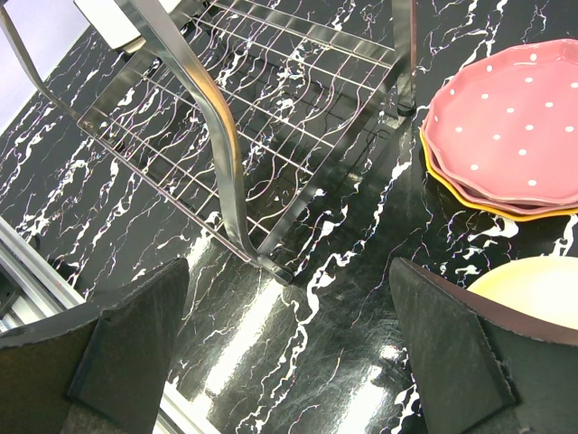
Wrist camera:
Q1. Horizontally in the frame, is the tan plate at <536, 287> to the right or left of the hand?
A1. right

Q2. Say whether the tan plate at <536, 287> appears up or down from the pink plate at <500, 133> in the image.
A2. down

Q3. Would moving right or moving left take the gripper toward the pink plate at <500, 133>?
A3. right

